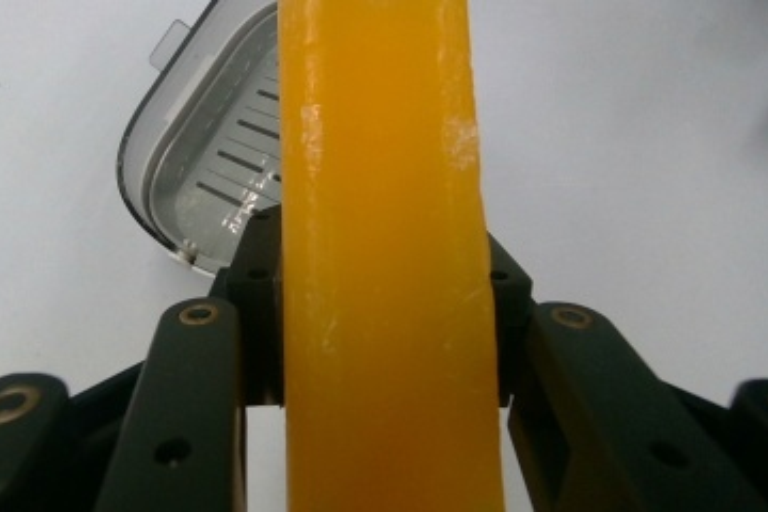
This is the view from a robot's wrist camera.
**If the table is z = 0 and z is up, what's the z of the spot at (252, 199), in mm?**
39

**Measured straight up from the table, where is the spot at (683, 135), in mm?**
0

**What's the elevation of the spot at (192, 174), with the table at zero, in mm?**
29

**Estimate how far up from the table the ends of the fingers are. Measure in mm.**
106

